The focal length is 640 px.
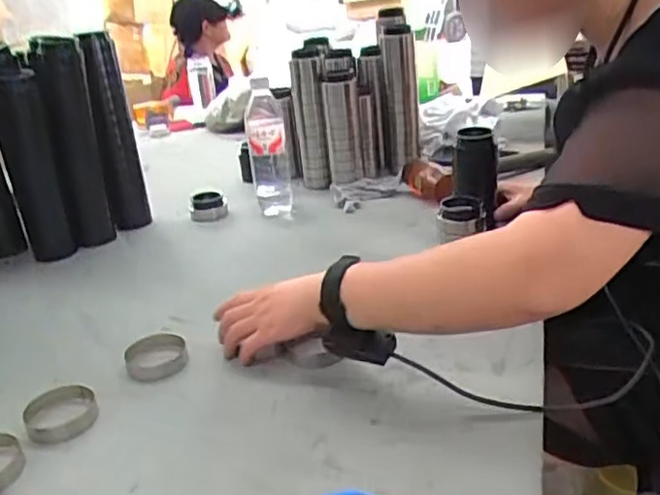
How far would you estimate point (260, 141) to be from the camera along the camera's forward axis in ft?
3.423

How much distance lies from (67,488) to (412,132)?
84.8cm

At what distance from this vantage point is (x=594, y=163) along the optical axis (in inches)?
21.90

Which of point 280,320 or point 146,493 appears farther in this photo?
point 280,320

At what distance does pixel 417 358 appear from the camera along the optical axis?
26.56 inches

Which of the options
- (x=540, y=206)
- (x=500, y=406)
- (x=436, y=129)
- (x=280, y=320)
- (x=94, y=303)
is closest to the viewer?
(x=540, y=206)

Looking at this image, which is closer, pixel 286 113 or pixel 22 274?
pixel 22 274

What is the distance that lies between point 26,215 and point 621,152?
0.887 m

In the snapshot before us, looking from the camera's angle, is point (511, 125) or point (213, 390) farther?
point (511, 125)

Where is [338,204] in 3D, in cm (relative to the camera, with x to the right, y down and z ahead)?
(1.4, -7.3, 108.2)

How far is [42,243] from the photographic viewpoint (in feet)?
3.438

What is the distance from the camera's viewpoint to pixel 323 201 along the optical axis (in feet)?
3.612

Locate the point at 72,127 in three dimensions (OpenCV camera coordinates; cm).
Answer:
(-39.6, -18.4, 97.7)

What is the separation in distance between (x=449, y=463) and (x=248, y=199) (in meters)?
0.776

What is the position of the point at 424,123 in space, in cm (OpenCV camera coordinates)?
(19.1, -25.0, 128.5)

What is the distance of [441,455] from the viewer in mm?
536

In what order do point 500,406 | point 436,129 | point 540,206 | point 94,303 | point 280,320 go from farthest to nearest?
point 436,129 → point 94,303 → point 280,320 → point 500,406 → point 540,206

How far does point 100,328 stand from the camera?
76.5 centimetres

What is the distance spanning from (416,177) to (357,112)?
0.156 m

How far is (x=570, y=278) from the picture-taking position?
51.6 cm

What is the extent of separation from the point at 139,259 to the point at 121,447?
454 mm

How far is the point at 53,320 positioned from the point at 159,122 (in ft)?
3.389

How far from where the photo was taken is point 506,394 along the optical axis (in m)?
0.635
